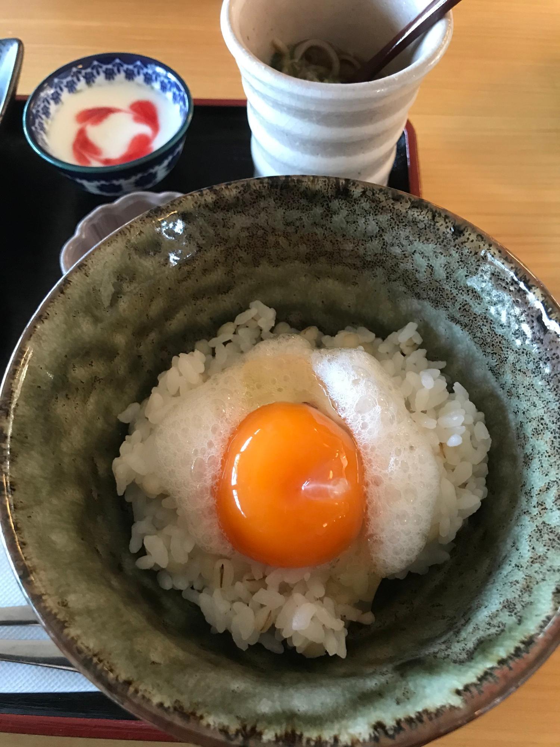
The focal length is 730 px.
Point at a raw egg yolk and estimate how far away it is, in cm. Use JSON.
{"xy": [290, 487], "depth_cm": 21.4}
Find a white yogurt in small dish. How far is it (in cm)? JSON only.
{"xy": [112, 124], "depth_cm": 32.6}
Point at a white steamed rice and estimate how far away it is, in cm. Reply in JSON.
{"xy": [319, 588], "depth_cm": 21.4}
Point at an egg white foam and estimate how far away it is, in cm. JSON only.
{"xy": [333, 397], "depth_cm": 23.4}
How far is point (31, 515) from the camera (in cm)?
17.9
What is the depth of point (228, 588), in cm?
21.5
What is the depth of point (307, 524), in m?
0.210
